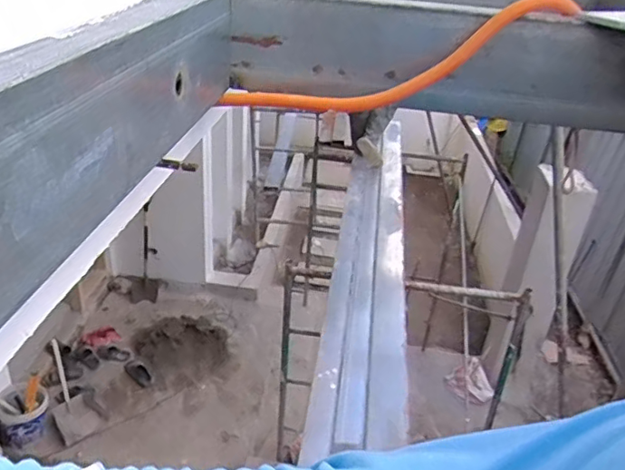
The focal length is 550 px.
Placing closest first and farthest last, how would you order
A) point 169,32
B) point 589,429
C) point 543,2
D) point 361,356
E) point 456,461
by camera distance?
point 589,429 < point 456,461 < point 169,32 < point 543,2 < point 361,356

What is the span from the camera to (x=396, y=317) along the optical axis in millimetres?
2616

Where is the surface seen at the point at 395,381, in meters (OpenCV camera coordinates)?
(0.316, 0.558, 2.139)

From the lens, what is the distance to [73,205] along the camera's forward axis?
428 mm

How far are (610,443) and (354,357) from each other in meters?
2.235

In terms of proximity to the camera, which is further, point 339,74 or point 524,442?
point 339,74

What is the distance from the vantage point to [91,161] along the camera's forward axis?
44.6cm

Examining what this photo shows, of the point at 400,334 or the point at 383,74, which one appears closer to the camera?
the point at 383,74

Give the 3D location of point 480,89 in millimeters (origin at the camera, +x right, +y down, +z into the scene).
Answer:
(253, -219, 830)

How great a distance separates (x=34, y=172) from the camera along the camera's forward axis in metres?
0.368

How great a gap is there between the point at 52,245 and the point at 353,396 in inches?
70.55

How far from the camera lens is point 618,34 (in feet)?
2.605

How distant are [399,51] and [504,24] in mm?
148

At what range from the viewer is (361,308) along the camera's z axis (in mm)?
2766

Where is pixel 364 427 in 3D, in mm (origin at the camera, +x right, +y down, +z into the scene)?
(181, 672, 1960)

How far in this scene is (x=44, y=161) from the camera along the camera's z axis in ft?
1.241

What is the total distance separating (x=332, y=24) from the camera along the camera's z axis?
0.791 m

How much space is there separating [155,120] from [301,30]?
32.5cm

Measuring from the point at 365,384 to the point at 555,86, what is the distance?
1609 mm

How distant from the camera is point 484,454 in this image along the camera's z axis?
0.250 m

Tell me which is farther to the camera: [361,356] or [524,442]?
[361,356]

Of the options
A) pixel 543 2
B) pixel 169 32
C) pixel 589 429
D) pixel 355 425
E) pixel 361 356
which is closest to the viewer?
pixel 589 429

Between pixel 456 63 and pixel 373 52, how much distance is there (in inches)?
4.70
